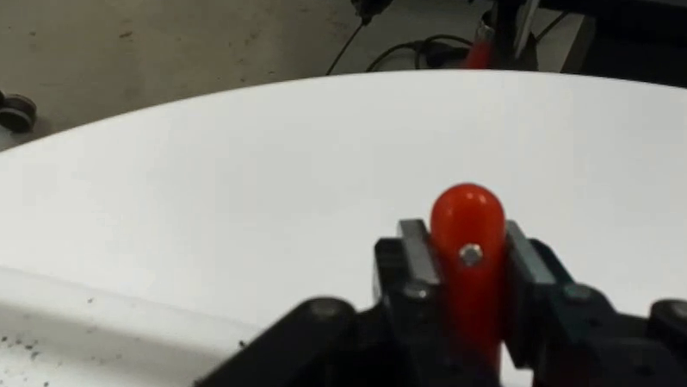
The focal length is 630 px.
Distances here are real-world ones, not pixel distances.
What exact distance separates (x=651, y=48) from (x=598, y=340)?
35.6 centimetres

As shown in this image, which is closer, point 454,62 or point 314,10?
point 454,62

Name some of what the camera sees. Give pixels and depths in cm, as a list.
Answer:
- spoon (473, 286): 15.4 cm

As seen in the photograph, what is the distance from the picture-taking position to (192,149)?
0.264 meters

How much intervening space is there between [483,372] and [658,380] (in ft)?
0.085

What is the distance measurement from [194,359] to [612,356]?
0.133 meters

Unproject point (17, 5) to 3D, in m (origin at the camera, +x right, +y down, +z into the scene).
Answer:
(-0.696, -0.401, 1.342)

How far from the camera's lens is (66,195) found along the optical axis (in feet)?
0.825

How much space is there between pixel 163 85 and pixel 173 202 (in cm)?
103.9

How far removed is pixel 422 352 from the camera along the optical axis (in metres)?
0.101

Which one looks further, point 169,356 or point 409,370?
point 169,356

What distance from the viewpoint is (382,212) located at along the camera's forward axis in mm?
253

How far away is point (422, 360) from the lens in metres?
0.099

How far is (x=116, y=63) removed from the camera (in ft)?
4.121

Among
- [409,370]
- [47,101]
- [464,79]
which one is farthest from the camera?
[47,101]

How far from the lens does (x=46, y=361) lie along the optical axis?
21.0 centimetres

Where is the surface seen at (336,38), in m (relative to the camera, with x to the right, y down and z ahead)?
(-0.015, -0.319, 1.299)

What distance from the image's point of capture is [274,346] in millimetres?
109
